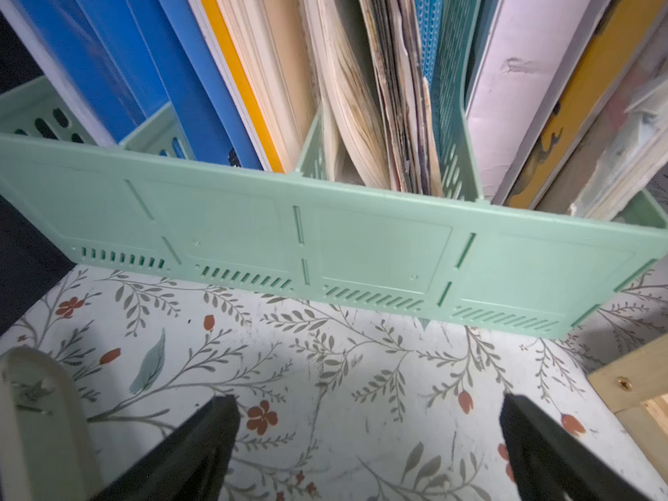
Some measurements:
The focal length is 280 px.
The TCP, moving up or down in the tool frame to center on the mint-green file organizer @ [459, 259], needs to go 2 cm up.
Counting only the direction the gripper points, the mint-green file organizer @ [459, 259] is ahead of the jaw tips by 6 cm.
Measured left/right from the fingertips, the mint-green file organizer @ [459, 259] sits 5 cm right.
